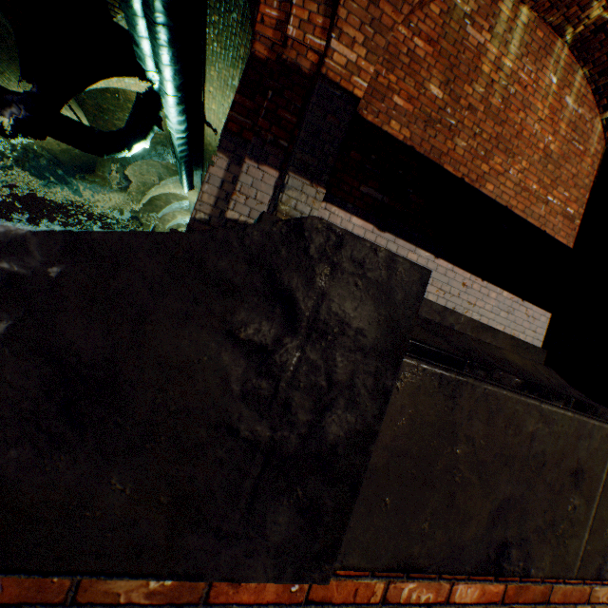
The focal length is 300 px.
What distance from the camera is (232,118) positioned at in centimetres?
297

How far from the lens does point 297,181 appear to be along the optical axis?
2.97m

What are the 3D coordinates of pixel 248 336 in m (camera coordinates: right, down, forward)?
(-0.14, 0.08, 0.77)

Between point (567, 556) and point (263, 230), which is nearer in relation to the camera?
point (263, 230)

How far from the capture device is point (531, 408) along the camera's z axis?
1167 mm

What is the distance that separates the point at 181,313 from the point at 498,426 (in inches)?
45.6

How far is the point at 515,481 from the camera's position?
1168 millimetres

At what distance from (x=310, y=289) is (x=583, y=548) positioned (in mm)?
1739

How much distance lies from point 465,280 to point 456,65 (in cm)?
262

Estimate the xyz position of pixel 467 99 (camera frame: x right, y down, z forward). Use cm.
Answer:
(204, -255, 378)

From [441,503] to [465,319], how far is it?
3.30m

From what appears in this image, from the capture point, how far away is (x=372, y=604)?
3.53 feet

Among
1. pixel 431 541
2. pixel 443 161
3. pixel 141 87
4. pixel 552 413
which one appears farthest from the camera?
pixel 141 87

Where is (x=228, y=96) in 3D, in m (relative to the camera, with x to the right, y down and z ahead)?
(-1.83, -5.02, 7.35)

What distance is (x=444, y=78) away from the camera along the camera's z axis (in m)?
3.65

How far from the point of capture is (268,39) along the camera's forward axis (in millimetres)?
3002

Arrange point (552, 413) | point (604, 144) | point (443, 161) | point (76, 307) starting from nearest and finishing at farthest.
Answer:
point (76, 307), point (552, 413), point (443, 161), point (604, 144)

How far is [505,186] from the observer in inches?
161

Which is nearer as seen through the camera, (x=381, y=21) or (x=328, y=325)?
(x=328, y=325)

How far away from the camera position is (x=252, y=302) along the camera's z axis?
77 centimetres

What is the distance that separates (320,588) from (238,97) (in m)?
3.62

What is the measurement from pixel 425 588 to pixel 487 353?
2979mm

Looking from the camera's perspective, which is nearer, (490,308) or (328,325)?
(328,325)
